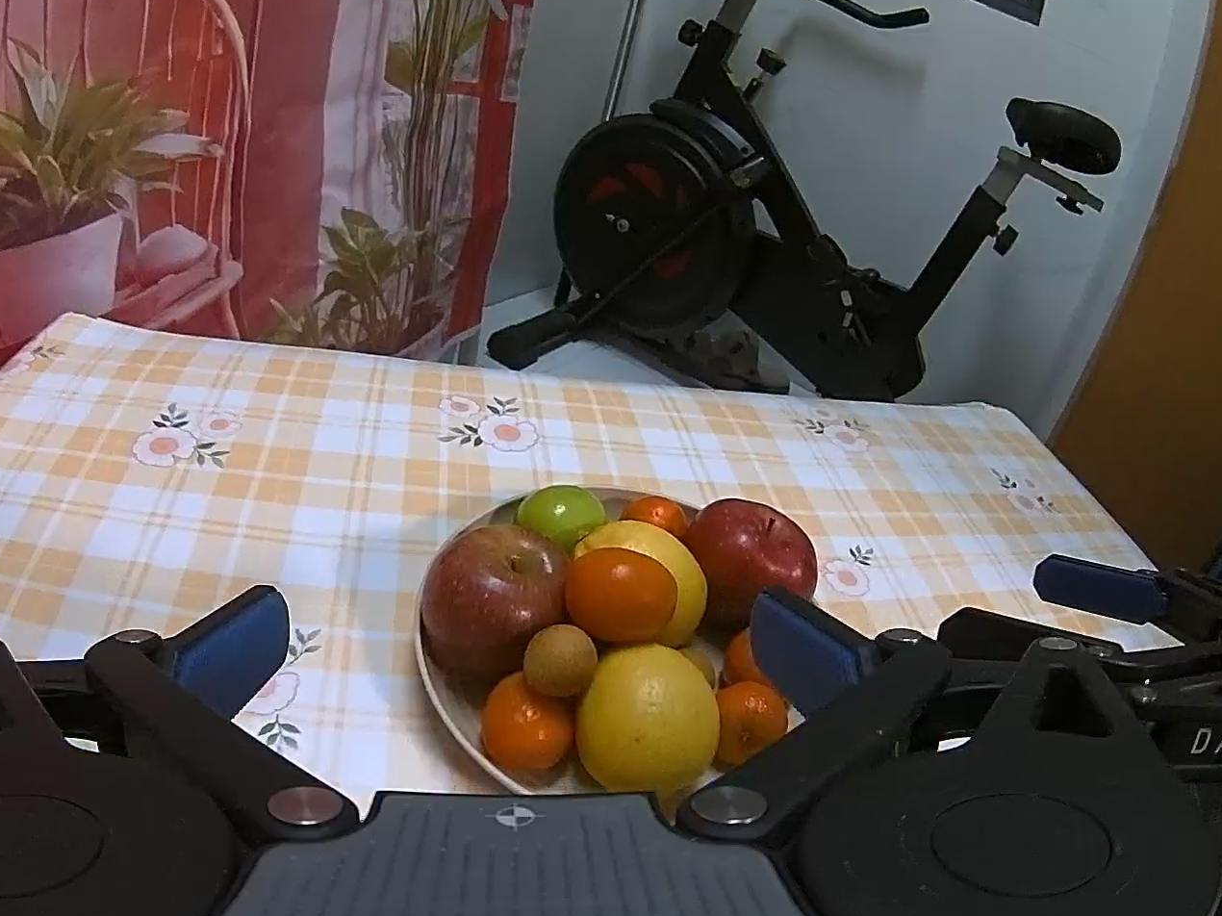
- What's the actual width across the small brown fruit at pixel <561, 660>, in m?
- 0.026 meters
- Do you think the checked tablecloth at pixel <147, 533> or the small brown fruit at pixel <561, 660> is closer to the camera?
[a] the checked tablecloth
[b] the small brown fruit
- [b] the small brown fruit
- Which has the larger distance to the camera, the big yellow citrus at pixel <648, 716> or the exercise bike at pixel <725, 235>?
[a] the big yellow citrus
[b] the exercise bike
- [b] the exercise bike
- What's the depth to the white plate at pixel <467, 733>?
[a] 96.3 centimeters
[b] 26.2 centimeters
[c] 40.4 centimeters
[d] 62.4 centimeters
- [b] 26.2 centimeters
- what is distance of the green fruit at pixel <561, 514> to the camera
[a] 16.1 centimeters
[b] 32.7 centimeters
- [b] 32.7 centimeters
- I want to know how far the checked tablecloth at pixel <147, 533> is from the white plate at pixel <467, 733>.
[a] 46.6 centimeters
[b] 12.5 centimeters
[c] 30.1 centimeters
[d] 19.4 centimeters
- [d] 19.4 centimeters
